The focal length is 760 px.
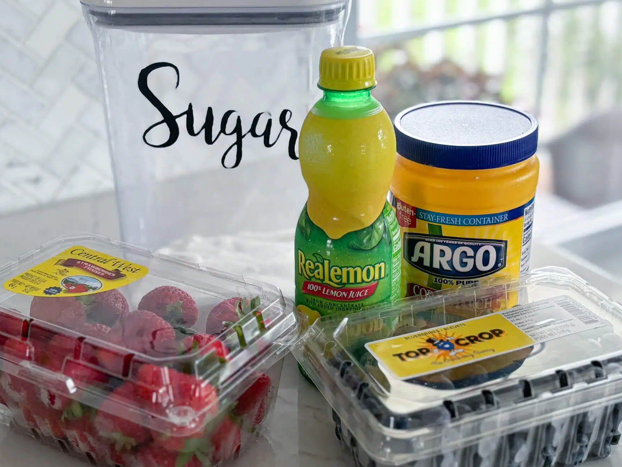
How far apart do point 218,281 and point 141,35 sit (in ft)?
0.91

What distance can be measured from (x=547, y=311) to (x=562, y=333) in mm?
37

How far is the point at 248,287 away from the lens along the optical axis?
2.36 ft

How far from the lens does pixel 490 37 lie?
2638 millimetres

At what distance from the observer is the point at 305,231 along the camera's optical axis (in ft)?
2.30

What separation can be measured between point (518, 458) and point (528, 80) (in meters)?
2.30

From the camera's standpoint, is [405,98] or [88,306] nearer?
[88,306]

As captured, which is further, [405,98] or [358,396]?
[405,98]

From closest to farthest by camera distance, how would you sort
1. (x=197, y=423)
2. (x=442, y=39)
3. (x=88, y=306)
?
(x=197, y=423)
(x=88, y=306)
(x=442, y=39)

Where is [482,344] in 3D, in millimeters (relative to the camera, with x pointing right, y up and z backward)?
(141, -92, -628)

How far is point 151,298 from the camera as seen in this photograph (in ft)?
2.24

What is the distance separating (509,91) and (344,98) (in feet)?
7.36

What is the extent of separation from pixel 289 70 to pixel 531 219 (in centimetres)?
30

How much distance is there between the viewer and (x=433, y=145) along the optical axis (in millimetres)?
693

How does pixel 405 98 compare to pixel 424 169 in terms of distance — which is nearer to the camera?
pixel 424 169

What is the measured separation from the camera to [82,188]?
1201 mm

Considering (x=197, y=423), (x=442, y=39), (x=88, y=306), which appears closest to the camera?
(x=197, y=423)

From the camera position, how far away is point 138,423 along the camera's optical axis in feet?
1.89

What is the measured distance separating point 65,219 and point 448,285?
0.66m

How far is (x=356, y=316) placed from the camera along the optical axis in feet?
2.25

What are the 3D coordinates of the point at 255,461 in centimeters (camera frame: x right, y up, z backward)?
(-5, -20, -67)

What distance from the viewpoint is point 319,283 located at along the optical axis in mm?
702

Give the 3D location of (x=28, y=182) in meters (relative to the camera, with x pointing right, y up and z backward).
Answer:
(-0.43, 0.08, -1.15)
